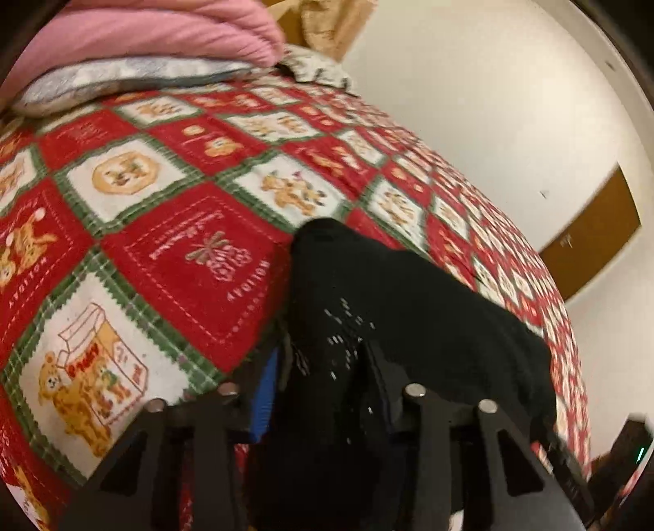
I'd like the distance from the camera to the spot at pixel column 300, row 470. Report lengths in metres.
0.070 metres
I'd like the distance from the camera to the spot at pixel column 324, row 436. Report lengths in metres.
0.077 metres
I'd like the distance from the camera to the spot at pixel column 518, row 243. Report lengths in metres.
0.875 metres
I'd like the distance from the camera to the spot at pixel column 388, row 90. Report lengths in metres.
1.499 metres
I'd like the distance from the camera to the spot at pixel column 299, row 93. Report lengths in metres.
0.449 metres
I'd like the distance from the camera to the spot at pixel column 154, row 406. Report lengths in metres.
0.061 metres
